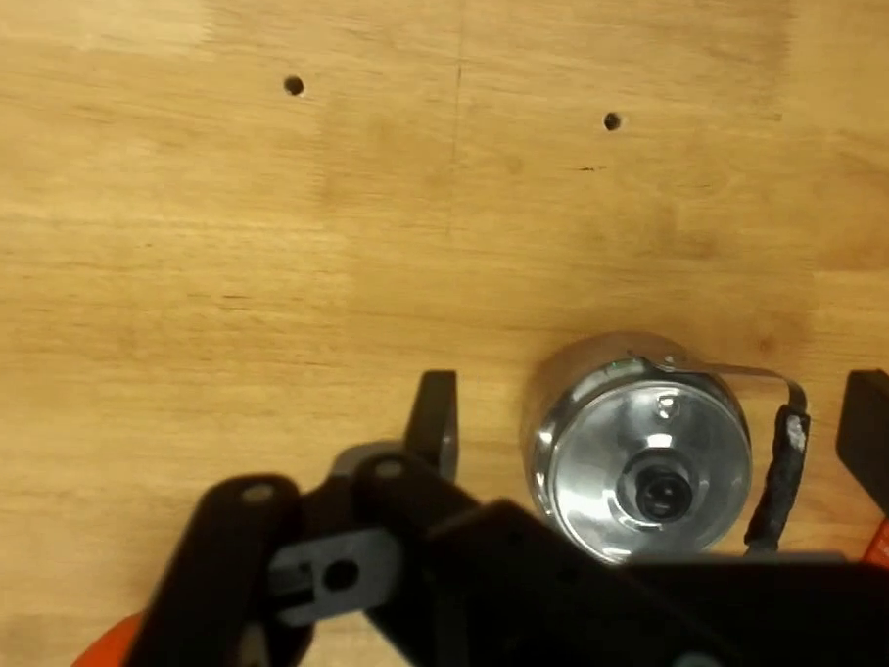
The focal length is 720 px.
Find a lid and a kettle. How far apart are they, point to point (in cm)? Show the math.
Lid: pixel (647, 482), depth ≈ 32.7 cm
Kettle: pixel (634, 433), depth ≈ 32.8 cm
Difference across the image ≈ 2.3 cm
Depth difference = 32.8 - 32.7 = 0.1 cm
Straight-line distance = √(difference across the image² + depth difference²) = √(2.3² + 0.1²) = 2.3 cm
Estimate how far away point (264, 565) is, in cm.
9.2
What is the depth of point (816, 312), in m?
0.398
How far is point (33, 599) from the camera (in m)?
0.408
